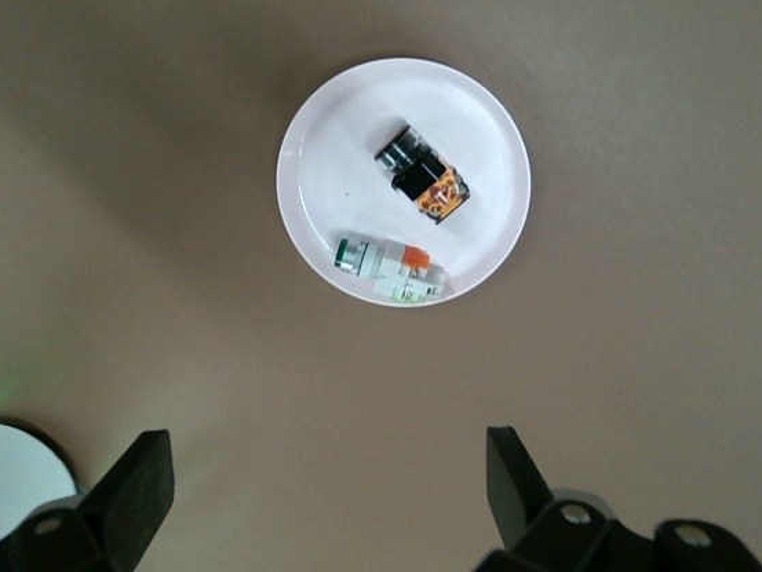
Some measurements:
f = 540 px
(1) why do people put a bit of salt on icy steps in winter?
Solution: salt lowers the freezing point of water, so the ice melts and the steps get less slippery.
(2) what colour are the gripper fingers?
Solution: black
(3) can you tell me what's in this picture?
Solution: two small bottle-like items lie on a round plate on a plain brownish surface, with black gripper fingers at the bottom edge.
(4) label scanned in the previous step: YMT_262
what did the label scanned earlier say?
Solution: YMT_262
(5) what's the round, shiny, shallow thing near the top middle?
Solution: a plate
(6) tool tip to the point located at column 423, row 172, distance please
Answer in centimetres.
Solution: 23
